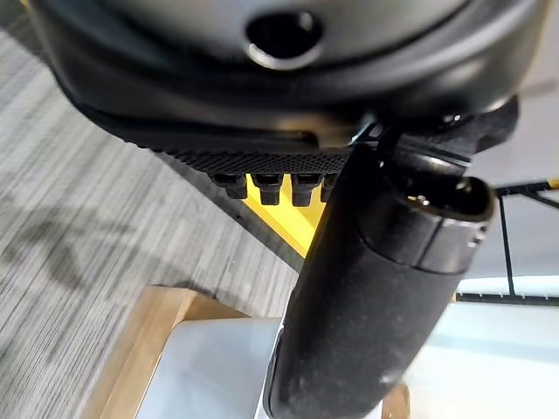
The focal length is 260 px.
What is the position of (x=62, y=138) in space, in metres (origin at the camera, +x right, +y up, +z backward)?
(-0.484, 0.172, -0.556)

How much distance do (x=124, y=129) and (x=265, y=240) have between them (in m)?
1.00

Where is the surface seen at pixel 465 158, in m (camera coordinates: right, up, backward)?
(0.043, 0.015, -0.065)

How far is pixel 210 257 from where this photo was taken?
0.84m

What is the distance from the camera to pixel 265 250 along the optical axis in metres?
1.04

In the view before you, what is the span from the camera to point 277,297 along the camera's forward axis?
109.1 cm

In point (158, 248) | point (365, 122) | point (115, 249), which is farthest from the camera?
point (158, 248)

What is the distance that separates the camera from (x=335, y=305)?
0.09m

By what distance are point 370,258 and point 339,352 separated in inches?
1.56

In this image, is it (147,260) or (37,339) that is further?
(147,260)

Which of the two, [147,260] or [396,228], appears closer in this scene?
[396,228]

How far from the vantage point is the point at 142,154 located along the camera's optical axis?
27.01 inches

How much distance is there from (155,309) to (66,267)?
20.1 centimetres

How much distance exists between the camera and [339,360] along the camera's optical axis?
0.10 metres

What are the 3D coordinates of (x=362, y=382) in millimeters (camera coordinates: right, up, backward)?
(26, -60, -96)

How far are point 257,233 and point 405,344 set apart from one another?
94.4cm

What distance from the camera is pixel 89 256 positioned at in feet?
1.91

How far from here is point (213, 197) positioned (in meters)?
0.85

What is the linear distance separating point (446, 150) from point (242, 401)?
1.406 feet

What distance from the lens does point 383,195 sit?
0.231 ft

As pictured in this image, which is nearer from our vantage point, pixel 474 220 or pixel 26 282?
pixel 474 220

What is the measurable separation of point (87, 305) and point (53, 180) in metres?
0.28

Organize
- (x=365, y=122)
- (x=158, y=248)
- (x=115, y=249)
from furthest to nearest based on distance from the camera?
(x=158, y=248), (x=115, y=249), (x=365, y=122)
